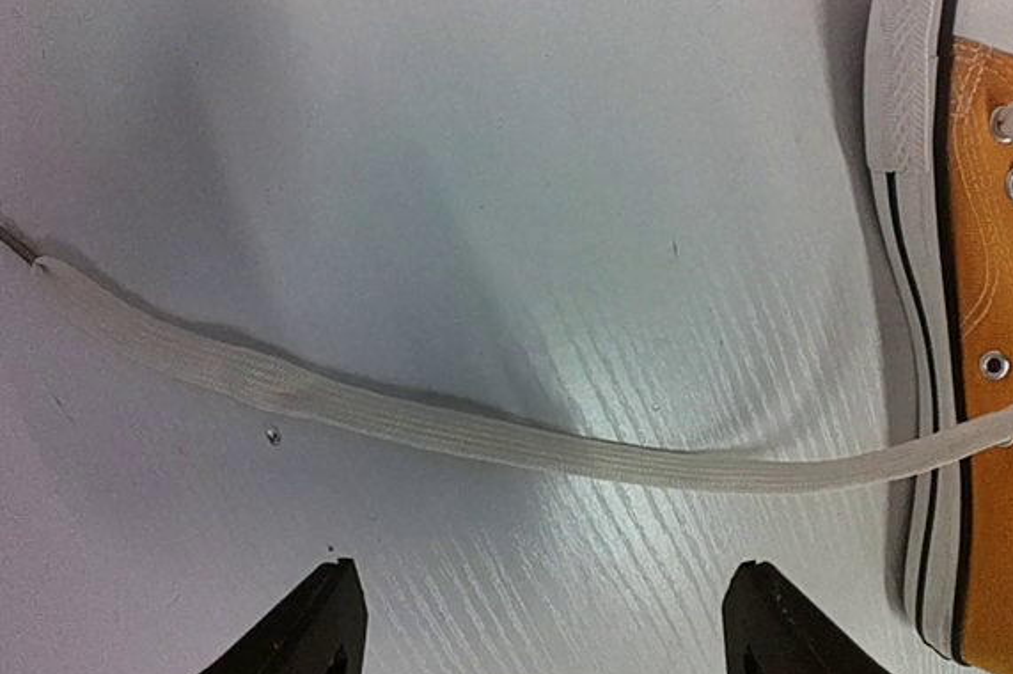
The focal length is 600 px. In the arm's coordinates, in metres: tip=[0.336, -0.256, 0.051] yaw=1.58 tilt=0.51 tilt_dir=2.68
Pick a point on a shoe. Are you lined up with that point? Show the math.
Shoe: at (980, 139)
Where the gripper would land: (504, 499)
Error right in the picture ≈ 0.113 m
Error up in the picture ≈ 0.090 m
Picture right, in the arm's axes = (cos(yaw), sin(yaw)) = (cos(1.58), sin(1.58)) = (-0.009, 1.000)
Picture up, in the arm's axes = (-sin(yaw), cos(yaw)) = (-1.000, -0.009)
Move = error right × picture right + error up × picture up = 0.113 × (-0.009, 1.000) + 0.090 × (-1.000, -0.009) = (-0.091, 0.112) m
New position = tip + move = (0.336, -0.256) + (-0.091, 0.112) = (0.245, -0.144) m
Length of the move = √((-0.091)² + 0.112²) = 0.144 m
Lined up (within 0.02 m)? 0.144 ≥ 0.02, so no
